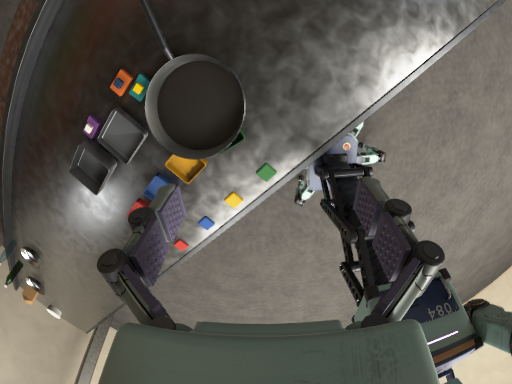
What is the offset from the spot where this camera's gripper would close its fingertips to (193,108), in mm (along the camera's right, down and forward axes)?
(-178, -229, 458)

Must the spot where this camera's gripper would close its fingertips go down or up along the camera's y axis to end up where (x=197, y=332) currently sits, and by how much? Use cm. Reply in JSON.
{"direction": "down", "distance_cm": 3.2}

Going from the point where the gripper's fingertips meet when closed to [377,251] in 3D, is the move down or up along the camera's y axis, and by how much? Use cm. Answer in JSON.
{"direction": "down", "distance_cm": 2.8}

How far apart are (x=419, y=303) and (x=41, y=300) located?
3.130 meters

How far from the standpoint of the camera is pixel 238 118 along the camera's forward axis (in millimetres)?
597

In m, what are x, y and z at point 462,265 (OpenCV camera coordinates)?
(3.144, 1.119, 2.481)

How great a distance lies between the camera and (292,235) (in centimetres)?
209.1

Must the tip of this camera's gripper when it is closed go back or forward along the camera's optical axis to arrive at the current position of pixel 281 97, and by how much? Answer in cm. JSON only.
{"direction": "forward", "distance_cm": 46.3}

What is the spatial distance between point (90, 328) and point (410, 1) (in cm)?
325.3

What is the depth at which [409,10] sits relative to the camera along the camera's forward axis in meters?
0.424

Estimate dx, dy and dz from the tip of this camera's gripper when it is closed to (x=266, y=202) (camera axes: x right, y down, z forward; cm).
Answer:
(7.7, 8.3, 175.7)

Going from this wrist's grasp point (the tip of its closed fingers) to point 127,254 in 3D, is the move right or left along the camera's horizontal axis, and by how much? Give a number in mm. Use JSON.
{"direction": "left", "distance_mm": 66}

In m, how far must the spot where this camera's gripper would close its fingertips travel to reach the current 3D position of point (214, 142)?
0.526

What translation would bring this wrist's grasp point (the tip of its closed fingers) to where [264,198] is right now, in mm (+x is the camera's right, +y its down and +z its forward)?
(20, 20, 639)

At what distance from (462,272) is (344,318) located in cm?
211.9

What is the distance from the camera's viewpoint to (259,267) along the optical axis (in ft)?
7.712

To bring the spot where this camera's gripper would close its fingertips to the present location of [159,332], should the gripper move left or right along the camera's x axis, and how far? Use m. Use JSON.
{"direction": "left", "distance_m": 0.031}

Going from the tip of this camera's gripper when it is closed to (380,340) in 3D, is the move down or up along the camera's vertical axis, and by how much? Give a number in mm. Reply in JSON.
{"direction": "down", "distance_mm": 31}

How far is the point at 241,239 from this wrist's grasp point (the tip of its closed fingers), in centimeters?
204.4

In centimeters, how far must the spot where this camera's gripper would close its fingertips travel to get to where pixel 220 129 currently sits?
51.5
